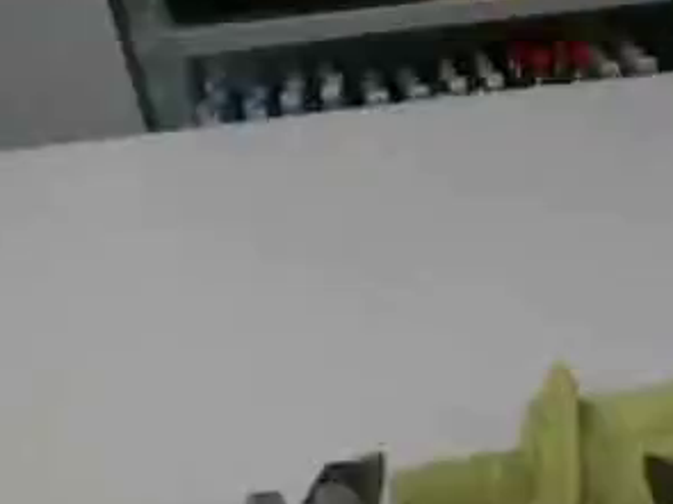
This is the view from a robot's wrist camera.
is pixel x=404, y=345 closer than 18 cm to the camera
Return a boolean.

False

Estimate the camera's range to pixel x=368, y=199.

I'd estimate 49.2 cm.

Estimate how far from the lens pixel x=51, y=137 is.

About 202.0 cm.

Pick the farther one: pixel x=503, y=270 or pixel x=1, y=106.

Looks like pixel x=1, y=106.

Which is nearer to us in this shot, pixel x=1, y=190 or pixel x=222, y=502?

Pixel x=222, y=502 is closer.

